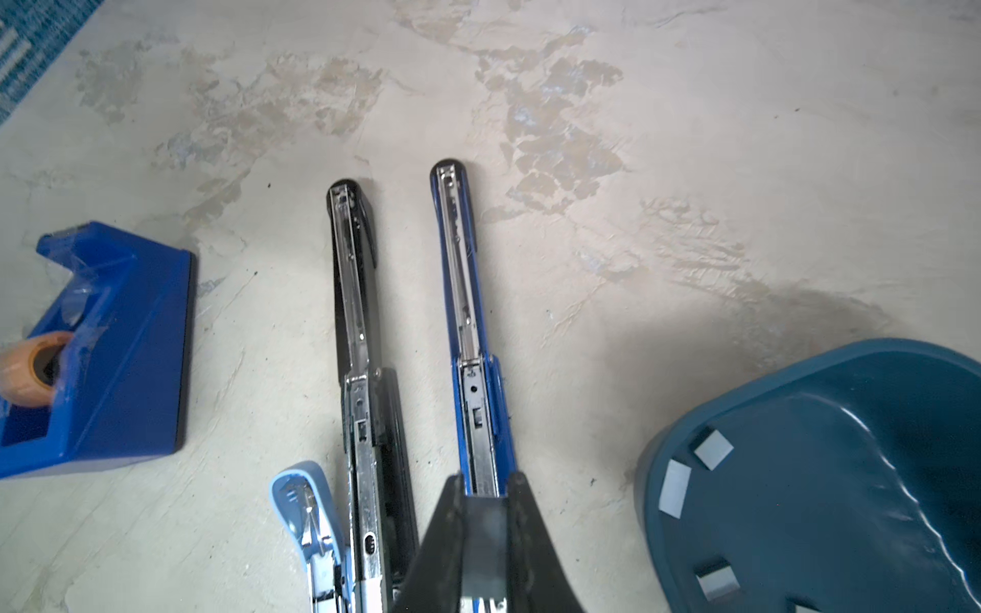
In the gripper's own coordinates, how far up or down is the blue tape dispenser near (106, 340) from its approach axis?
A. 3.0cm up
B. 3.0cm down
B

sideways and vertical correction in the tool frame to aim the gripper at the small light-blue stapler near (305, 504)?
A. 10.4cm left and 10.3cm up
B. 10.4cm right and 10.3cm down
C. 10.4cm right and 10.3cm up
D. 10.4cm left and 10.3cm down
D

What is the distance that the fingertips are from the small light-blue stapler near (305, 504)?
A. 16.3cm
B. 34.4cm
A

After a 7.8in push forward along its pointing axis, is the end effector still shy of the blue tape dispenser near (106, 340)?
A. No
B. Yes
A

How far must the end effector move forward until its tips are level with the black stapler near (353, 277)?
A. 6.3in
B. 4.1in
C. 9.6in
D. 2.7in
A

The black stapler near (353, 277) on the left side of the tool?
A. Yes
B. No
A

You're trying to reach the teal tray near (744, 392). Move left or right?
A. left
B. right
B

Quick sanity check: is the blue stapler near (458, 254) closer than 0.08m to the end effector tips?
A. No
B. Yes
A

